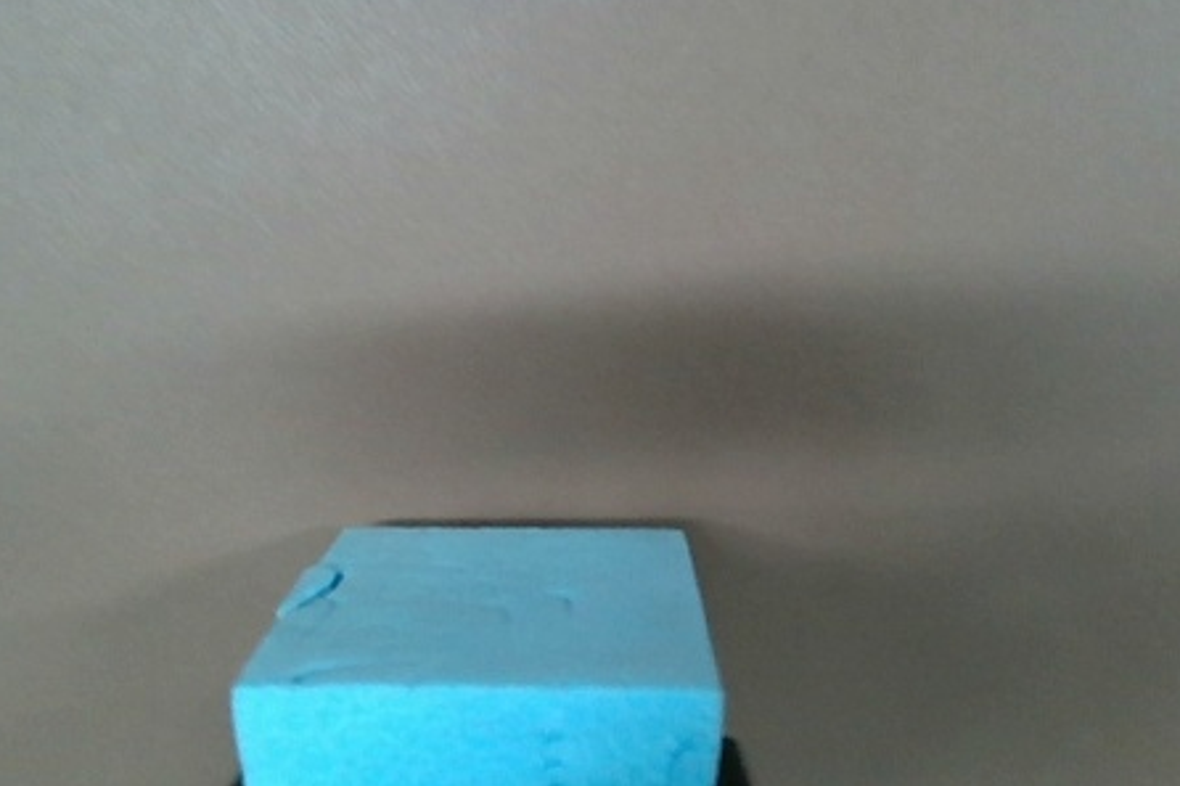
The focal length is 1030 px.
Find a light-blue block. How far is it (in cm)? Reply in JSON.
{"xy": [477, 713], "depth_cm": 12.1}
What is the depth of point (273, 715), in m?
0.121
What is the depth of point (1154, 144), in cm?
18.5
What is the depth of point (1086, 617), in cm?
20.4
